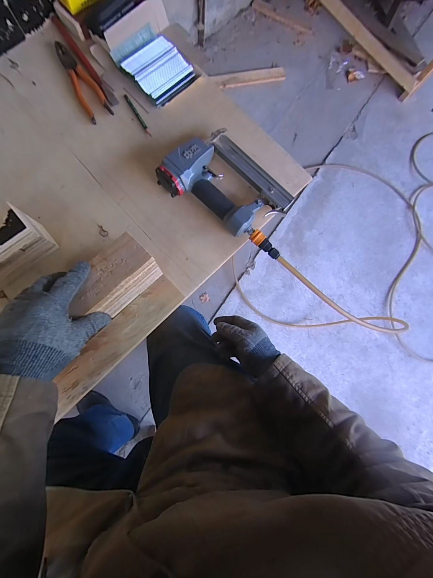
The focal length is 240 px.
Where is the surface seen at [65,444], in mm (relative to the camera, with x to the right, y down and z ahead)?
(-316, 326, 505)

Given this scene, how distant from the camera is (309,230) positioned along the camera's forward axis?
113.0 cm

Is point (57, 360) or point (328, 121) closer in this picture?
point (57, 360)

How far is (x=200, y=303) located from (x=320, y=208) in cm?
72.0

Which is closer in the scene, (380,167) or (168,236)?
(168,236)

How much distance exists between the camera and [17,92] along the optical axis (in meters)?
0.50

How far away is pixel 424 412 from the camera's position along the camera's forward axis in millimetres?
1033

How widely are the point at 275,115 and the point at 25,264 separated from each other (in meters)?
1.31

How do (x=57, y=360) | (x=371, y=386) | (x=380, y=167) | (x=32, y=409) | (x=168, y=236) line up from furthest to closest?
1. (x=380, y=167)
2. (x=371, y=386)
3. (x=168, y=236)
4. (x=57, y=360)
5. (x=32, y=409)

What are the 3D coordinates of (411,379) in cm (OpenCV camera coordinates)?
(83.9, 38.9, 104.0)

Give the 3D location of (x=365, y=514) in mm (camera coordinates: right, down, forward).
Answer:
(114, 173, 184)

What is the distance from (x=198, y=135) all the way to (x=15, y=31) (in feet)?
1.37

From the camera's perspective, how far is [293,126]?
120.6 cm

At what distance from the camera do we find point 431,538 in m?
0.17

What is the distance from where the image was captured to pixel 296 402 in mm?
394

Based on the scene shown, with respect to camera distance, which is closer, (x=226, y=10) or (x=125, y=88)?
(x=125, y=88)

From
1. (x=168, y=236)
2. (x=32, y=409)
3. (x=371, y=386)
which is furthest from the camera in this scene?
(x=371, y=386)

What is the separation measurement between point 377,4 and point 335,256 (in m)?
1.35

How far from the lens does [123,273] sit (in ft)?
1.15

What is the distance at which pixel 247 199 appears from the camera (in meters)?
0.50

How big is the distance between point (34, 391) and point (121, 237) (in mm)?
219

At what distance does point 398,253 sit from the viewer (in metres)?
1.11

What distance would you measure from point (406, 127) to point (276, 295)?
3.437ft
